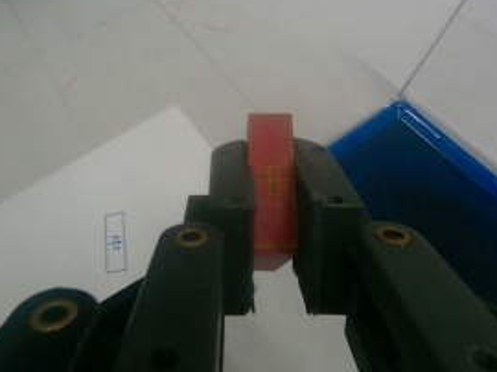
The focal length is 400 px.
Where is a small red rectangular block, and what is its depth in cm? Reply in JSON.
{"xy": [271, 179], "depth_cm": 9.5}
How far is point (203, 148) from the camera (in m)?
0.218
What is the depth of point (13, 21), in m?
0.293
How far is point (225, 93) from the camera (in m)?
0.239
